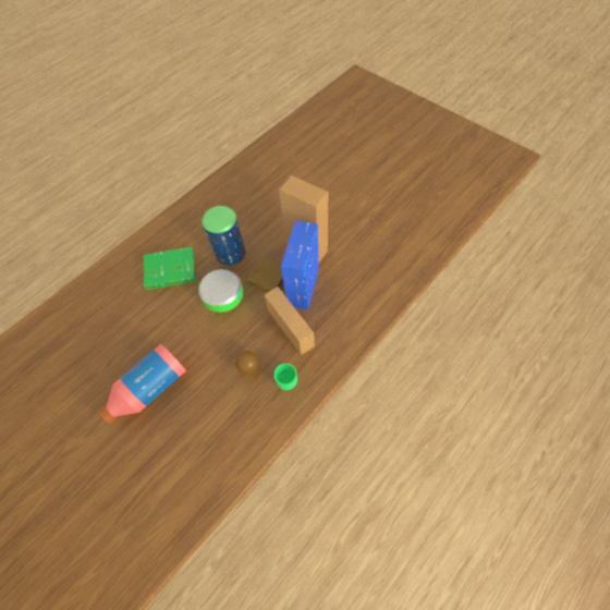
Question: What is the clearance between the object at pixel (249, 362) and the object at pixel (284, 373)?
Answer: 1.4 inches

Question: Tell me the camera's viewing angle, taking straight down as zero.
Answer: 28°

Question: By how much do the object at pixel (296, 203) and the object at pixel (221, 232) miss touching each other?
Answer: 3.5 inches

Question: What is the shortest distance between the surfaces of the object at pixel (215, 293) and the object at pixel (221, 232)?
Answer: 1.0 inches

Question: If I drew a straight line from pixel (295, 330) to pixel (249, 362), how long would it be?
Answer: 3.9 inches

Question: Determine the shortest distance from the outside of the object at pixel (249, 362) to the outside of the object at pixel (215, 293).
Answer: 4.2 inches

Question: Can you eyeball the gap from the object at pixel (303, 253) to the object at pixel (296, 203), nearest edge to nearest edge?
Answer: 0.4 inches

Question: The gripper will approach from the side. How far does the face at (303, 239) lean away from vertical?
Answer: 90°

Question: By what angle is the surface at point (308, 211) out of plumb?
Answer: 0°

